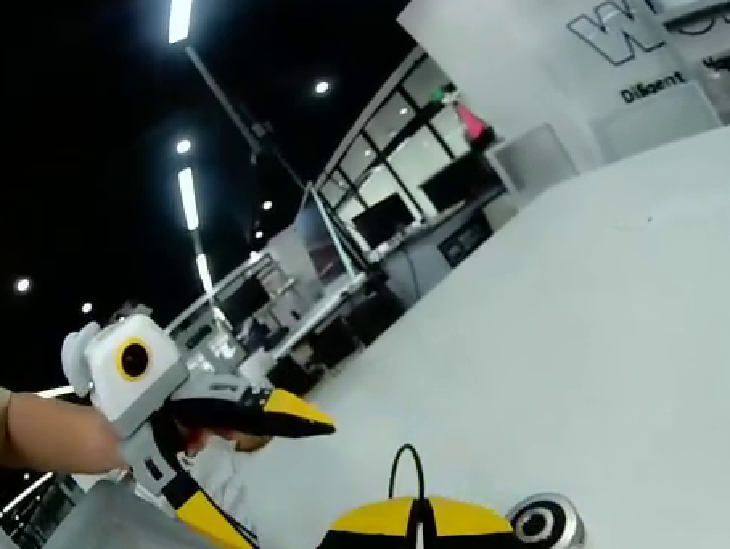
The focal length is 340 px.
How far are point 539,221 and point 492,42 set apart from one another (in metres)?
1.999

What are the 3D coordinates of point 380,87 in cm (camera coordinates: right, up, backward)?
(8.5, 203.8, -330.6)

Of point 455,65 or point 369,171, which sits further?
point 369,171

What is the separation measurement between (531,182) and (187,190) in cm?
277.9

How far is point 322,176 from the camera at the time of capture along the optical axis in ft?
15.691

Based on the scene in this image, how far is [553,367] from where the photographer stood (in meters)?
0.238

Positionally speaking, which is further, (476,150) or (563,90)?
(476,150)

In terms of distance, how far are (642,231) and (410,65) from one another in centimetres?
335.4

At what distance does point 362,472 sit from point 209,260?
15.940ft

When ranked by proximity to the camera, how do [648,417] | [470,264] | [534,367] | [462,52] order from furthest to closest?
[462,52], [470,264], [534,367], [648,417]

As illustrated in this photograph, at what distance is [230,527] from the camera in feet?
0.444

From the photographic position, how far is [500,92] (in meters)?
2.060

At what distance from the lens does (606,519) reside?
0.098m

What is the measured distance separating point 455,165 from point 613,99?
5.342ft

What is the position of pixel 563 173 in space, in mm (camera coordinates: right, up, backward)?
(986, 564, -1485)

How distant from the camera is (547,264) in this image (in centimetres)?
44.0

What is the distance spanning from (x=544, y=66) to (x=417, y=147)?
212.9 cm

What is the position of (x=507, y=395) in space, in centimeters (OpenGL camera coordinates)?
(11.6, -9.8, -24.8)

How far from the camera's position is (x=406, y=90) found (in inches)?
137.23

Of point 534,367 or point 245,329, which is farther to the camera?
point 245,329

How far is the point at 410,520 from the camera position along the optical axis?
0.236 ft

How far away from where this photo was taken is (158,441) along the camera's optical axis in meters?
0.179

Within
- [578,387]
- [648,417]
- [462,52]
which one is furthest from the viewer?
[462,52]
